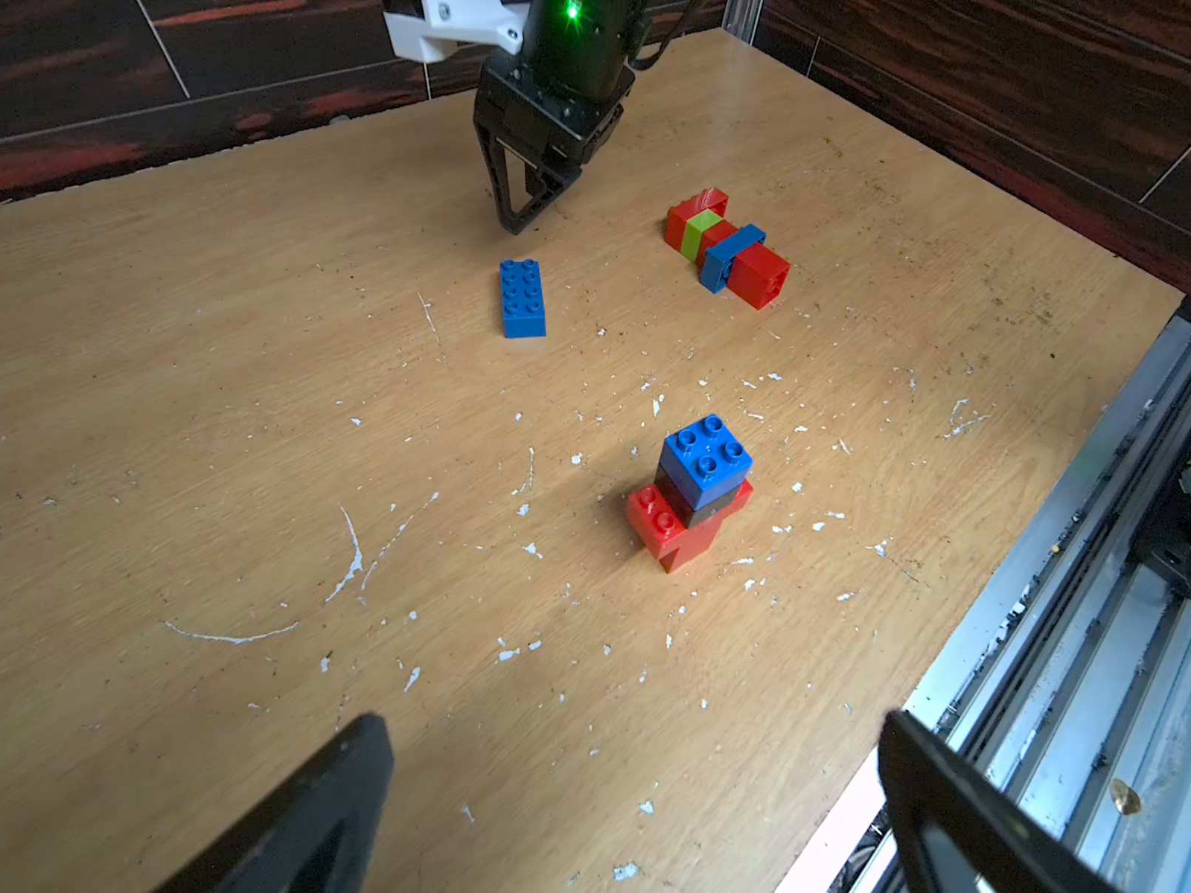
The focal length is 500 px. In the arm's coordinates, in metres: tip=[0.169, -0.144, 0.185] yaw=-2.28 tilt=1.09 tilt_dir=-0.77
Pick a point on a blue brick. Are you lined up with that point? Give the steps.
Blue brick: at (706, 463)
Where the gripper would land if it went straight down: (578, 791)
Offset right in the image ~ 0.051 m
Offset up in the image ~ 0.117 m
Image right, in the arm's axes = (cos(yaw), sin(yaw)) = (cos(-2.28), sin(-2.28)) = (-0.651, -0.759)
Image up, in the arm's axes = (-sin(yaw), cos(yaw)) = (0.759, -0.651)
Move = offset right * image right + offset up * image up = 0.051 * (-0.651, -0.759) + 0.117 * (0.759, -0.651) = (0.056, -0.115) m
Goal = tip + move = (0.169, -0.144) + (0.056, -0.115) = (0.225, -0.259) m
Distance to move = sqrt(0.056**2 + (-0.115)**2) = 0.128 m
Lined up (within 0.02 m)? 0.128 >= 0.02, so no
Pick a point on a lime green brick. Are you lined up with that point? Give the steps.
Lime green brick: at (706, 218)
Where the gripper would land if it went straight down: (578, 791)
Offset right in the image ~ 0.098 m
Offset up in the image ~ 0.408 m
Image right, in the arm's axes = (cos(yaw), sin(yaw)) = (cos(-2.28), sin(-2.28)) = (-0.651, -0.759)
Image up, in the arm's axes = (-sin(yaw), cos(yaw)) = (0.759, -0.651)
Move = offset right * image right + offset up * image up = 0.098 * (-0.651, -0.759) + 0.408 * (0.759, -0.651) = (0.246, -0.340) m
Goal = tip + move = (0.169, -0.144) + (0.246, -0.340) = (0.415, -0.484) m
Distance to move = sqrt(0.246**2 + (-0.340)**2) = 0.420 m
Lined up (within 0.02 m)? 0.420 >= 0.02, so no
